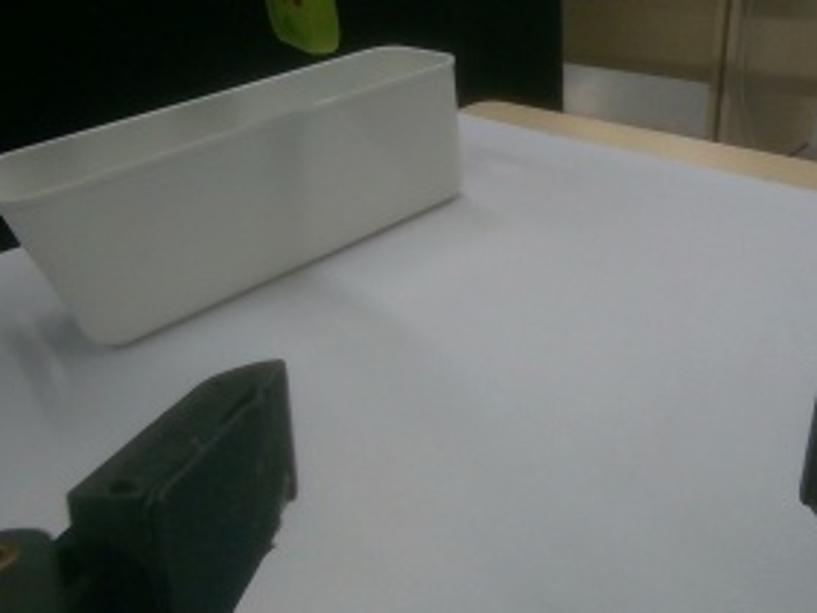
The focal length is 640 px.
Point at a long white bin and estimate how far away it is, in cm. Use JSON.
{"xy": [179, 202], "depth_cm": 33.6}
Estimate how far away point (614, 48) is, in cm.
192.2
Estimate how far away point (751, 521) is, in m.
0.22
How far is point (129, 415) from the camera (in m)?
0.30
